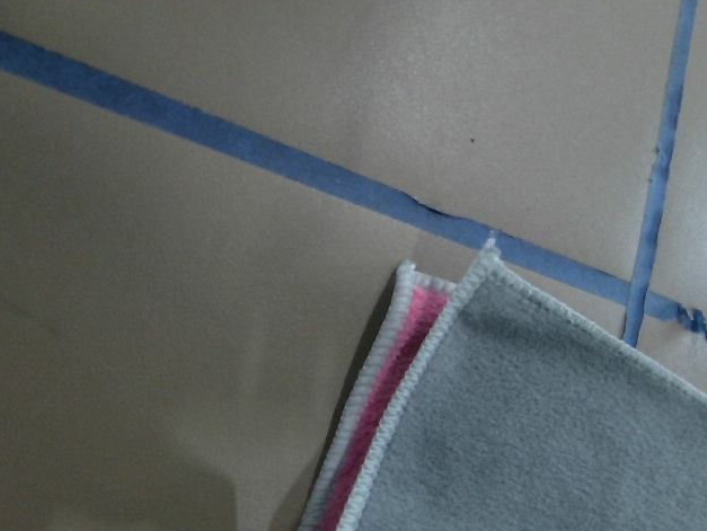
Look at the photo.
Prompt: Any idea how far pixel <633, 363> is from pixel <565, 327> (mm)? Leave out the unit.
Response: 40

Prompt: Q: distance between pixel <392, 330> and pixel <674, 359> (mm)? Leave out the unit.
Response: 136

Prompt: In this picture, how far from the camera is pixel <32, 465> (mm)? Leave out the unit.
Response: 137

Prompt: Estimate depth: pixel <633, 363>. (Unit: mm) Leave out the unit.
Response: 206

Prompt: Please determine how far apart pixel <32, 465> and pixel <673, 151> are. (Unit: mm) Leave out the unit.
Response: 265

